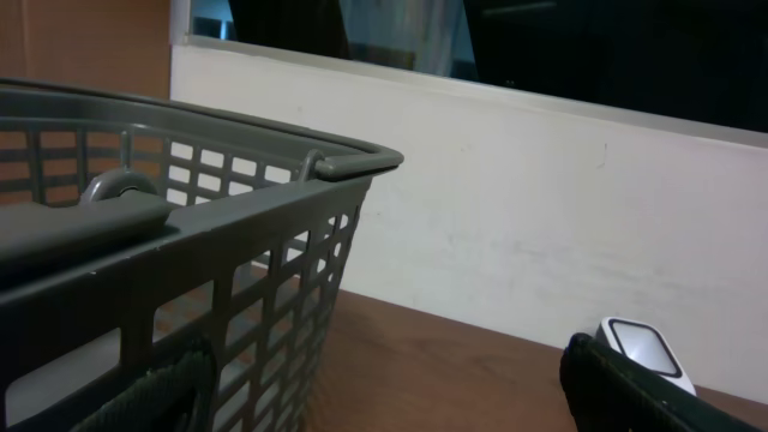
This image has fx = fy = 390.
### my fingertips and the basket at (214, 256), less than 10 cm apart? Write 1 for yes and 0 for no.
1

